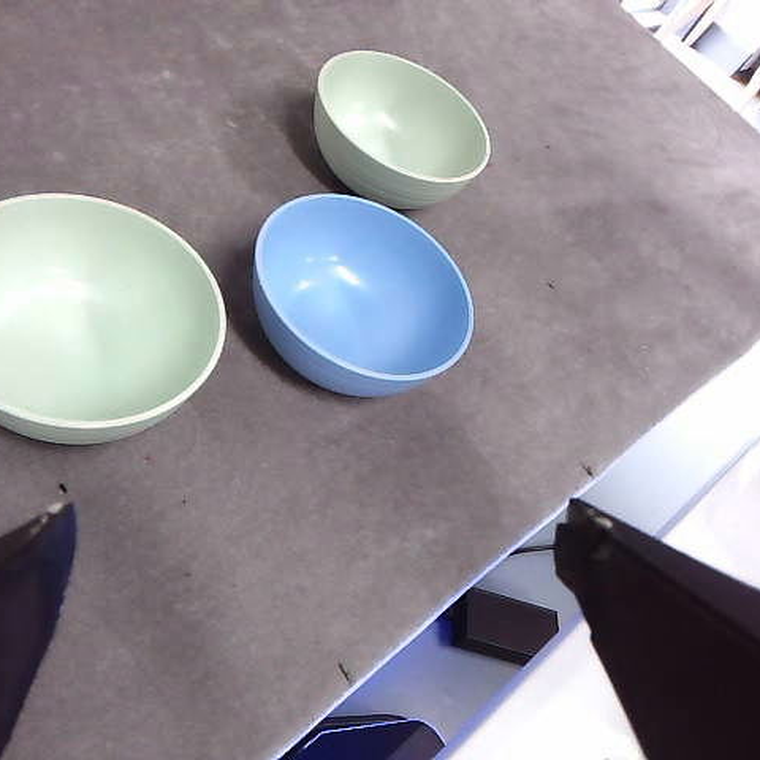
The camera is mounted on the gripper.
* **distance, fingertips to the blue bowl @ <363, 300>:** 14.1 in
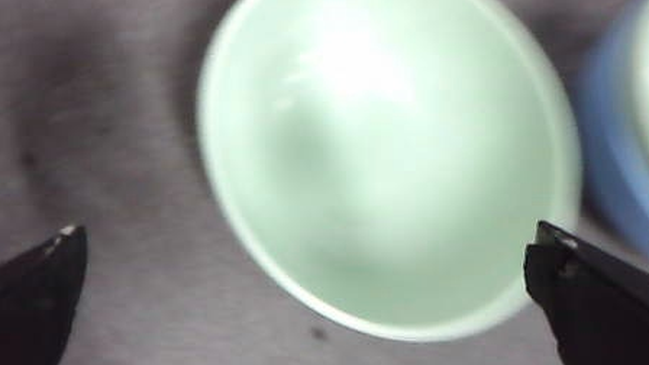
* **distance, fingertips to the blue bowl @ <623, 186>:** 7.4 in
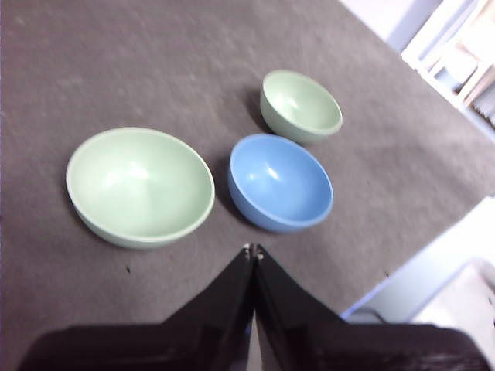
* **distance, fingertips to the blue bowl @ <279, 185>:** 14.0 in
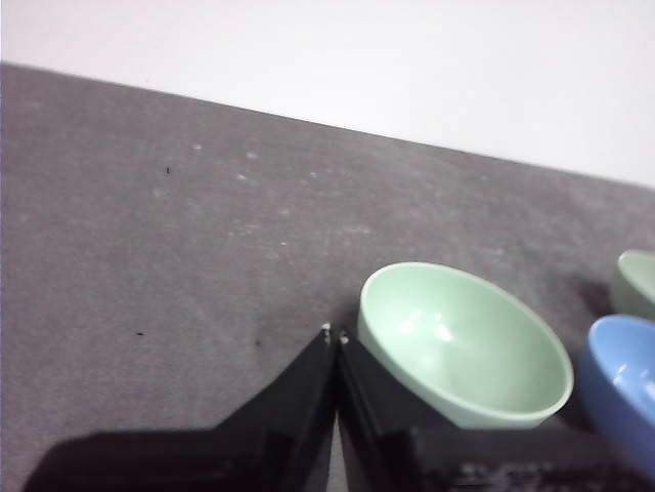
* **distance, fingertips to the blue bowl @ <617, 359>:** 13.2 in
